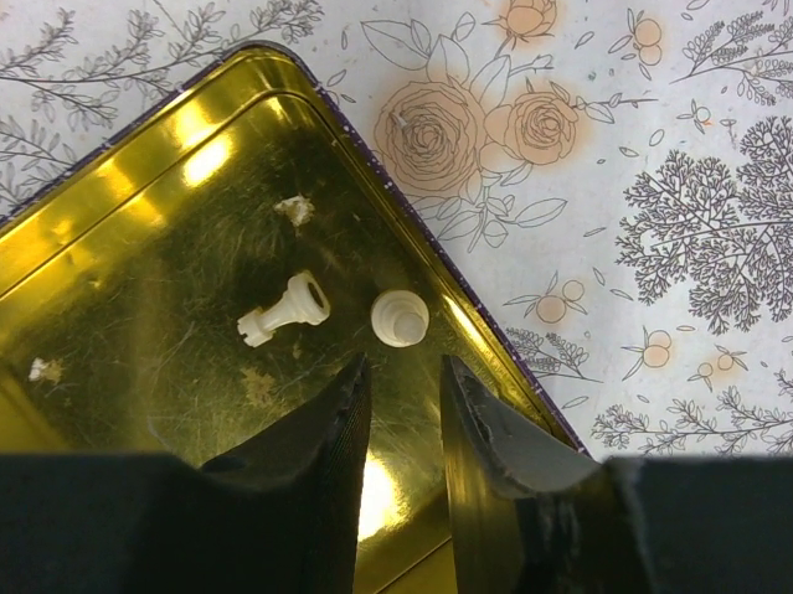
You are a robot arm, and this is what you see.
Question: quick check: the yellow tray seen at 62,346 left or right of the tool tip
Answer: left

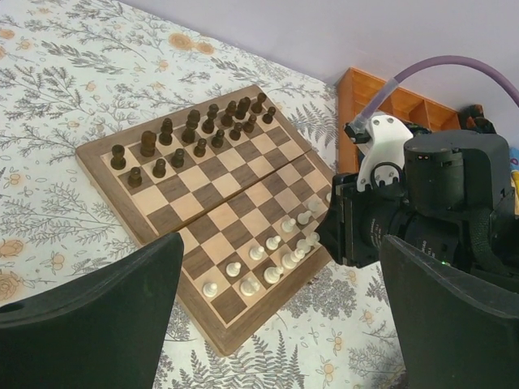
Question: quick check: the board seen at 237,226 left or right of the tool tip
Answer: left

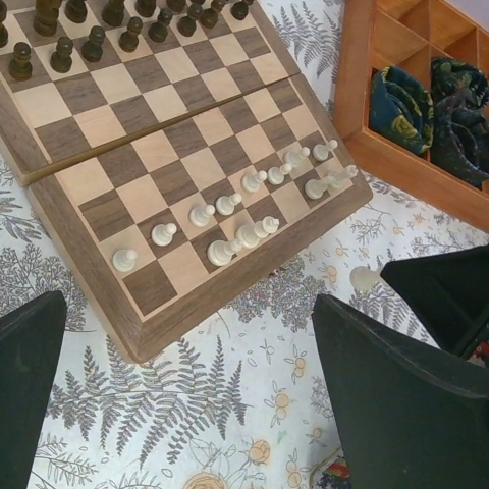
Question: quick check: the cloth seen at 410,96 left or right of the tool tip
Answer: right

